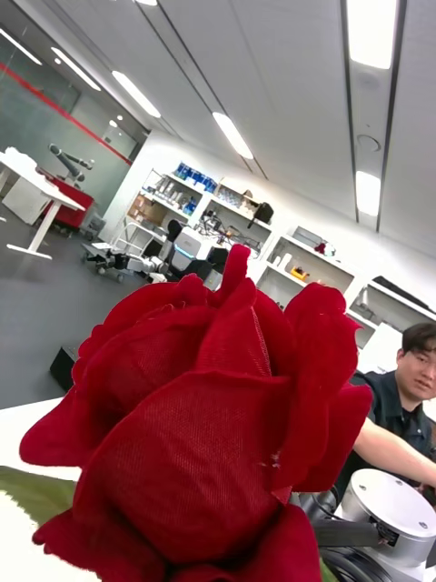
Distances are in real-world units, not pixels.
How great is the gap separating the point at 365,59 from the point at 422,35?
1.444 feet

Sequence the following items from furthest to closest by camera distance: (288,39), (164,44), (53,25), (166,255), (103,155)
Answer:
1. (103,155)
2. (53,25)
3. (164,44)
4. (288,39)
5. (166,255)

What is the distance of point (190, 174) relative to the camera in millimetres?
6623

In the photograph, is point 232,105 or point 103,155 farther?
point 103,155

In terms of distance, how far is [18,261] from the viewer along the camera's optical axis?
3704 mm

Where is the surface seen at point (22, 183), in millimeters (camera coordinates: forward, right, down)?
(5465, -2997, -1672)

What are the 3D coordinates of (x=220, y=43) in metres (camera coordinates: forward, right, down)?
(3.341, 0.040, -2.352)

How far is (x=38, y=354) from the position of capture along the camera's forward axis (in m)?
2.32

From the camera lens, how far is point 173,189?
6.68m

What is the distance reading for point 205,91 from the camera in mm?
4497

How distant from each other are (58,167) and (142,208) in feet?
5.25

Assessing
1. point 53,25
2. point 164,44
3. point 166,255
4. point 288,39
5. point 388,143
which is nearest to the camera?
point 166,255

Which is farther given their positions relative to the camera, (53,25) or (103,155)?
(103,155)

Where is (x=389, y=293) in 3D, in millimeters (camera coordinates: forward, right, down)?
(5134, 2505, 29)

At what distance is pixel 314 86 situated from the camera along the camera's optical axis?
3.15 metres

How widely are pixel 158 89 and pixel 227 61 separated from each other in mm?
2149

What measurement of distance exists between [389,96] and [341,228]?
312.9 centimetres

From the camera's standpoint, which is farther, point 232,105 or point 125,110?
point 125,110

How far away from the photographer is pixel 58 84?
596.1cm

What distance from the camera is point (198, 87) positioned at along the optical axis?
14.790 ft

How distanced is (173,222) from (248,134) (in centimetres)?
330.5

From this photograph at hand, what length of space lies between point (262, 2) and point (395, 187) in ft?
7.69

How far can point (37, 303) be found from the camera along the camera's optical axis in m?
3.04
